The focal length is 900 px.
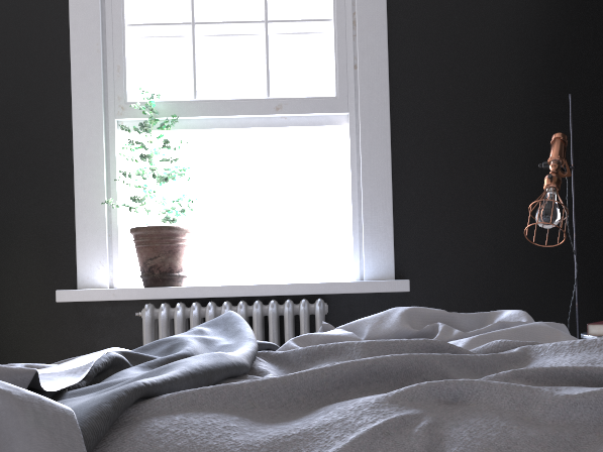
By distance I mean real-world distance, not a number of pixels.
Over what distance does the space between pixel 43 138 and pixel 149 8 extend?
0.99m

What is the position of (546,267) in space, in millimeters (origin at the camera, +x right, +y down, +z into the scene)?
(1468, 249, 5274)

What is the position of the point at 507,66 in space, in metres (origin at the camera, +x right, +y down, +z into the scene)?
(1.24, -0.96, 5.37)

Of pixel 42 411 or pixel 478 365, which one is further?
pixel 478 365

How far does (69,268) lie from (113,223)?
0.41 metres

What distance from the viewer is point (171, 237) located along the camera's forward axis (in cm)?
508

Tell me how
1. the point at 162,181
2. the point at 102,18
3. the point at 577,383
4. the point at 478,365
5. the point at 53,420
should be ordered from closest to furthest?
the point at 53,420 → the point at 577,383 → the point at 478,365 → the point at 162,181 → the point at 102,18

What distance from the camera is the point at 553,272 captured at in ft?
17.3

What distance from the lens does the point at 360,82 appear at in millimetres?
5267

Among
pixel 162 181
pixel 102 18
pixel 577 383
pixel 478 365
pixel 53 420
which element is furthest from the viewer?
pixel 102 18

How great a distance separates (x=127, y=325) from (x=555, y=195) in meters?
2.71

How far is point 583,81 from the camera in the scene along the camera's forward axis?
5340 mm

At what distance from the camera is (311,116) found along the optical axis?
5352 millimetres

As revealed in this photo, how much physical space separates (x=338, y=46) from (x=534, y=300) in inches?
74.6

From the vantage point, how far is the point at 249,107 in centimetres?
532

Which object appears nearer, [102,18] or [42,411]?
[42,411]

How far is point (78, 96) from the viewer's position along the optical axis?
5344 millimetres

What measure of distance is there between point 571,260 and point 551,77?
1.11 m

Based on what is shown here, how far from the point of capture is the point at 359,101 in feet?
17.3

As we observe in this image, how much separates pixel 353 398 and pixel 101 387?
0.48 m

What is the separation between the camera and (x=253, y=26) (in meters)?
5.38

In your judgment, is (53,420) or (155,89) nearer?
(53,420)

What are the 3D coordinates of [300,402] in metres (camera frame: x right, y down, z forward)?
(0.00, 0.32, 1.63)
